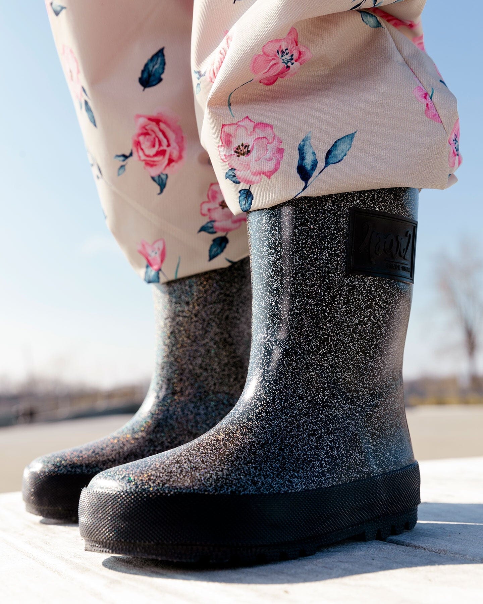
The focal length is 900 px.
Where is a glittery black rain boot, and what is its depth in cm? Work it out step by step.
Pixel: (293, 403)
Endpoints: (200, 560), (414, 191)
Apparent span = √((414 - 200)² + (560 - 191)²) = 427 px
Actual span ≈ 21.5 cm
Distance = focal length × actual span / apparent span = 900 × 21.5 / 427 = 45.3 cm
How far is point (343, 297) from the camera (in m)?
0.458
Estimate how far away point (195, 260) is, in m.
0.591
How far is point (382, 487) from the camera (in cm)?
46.4
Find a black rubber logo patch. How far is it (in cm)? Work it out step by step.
Pixel: (381, 245)
Endpoints: (351, 218), (413, 273)
Apparent span = √((413 - 351)² + (273 - 218)²) = 83 px
Actual span ≈ 4.3 cm
Distance = focal length × actual span / apparent span = 900 × 4.3 / 83 = 46.6 cm
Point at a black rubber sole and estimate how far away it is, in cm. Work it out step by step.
Pixel: (248, 520)
Endpoints: (81, 532), (415, 508)
Apparent span = √((415 - 81)² + (532 - 508)²) = 335 px
Actual span ≈ 15.4 cm
Distance = focal length × actual span / apparent span = 900 × 15.4 / 335 = 41.4 cm
